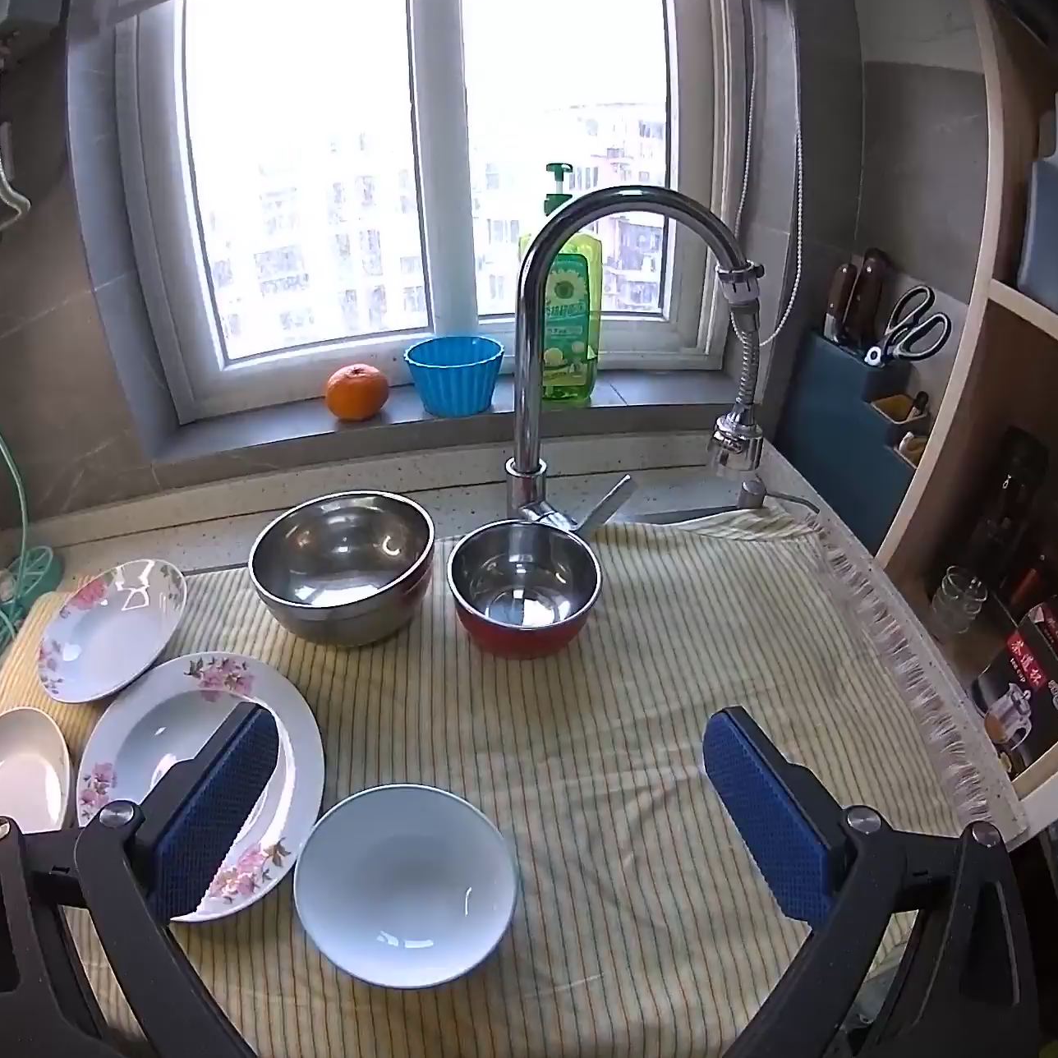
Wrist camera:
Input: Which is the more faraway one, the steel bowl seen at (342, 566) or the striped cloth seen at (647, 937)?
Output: The steel bowl.
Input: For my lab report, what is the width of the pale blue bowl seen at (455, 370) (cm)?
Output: About 9 cm.
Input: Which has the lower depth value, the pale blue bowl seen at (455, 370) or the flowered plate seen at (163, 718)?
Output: The flowered plate.
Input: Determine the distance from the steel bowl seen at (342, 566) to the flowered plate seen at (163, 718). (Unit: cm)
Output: About 20 cm.
